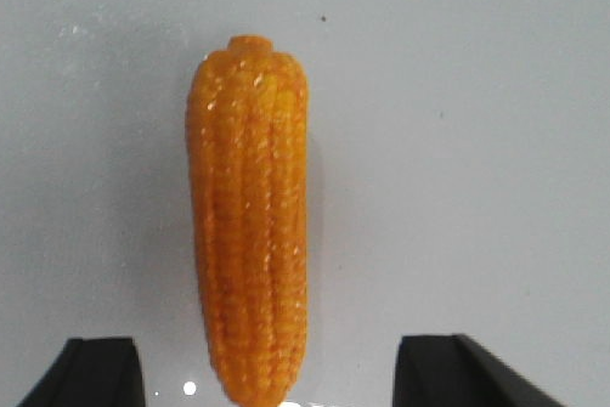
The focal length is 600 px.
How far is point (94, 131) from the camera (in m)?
0.246
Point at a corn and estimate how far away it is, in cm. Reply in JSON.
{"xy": [248, 99], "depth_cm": 20.7}
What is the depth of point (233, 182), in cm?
20.6
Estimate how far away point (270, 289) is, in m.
0.210
